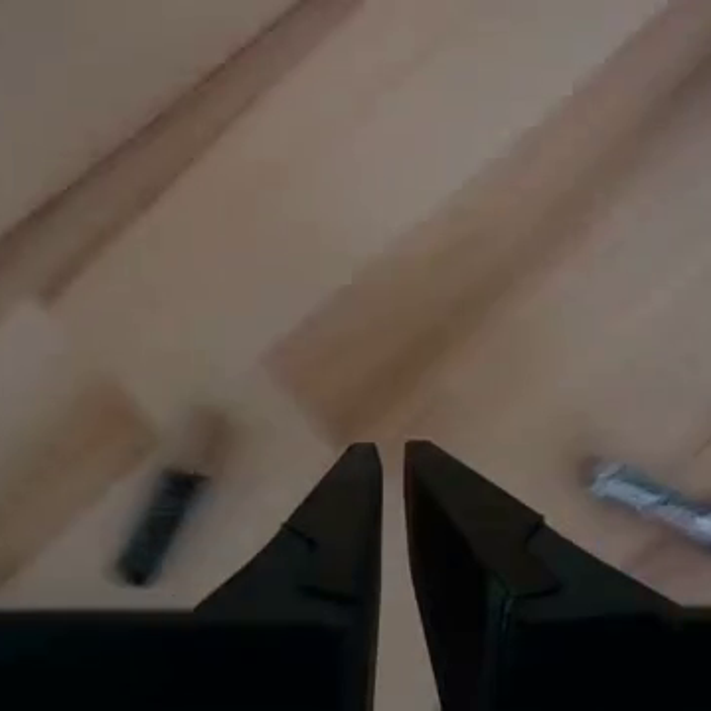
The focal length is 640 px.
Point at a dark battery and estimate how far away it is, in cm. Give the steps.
Pixel: (158, 524)
Opposite edges: (127, 583), (184, 473)
Span in the image = √((184 − 127)² + (583 − 473)²) = 124 px
True span ≈ 3.1 cm
Distance from the camera = focal length × true span ÷ span in the image = 640 × 3.1 ÷ 124 = 16.0 cm
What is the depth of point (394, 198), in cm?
14.3
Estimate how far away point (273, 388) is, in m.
0.148
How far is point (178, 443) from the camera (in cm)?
15.0
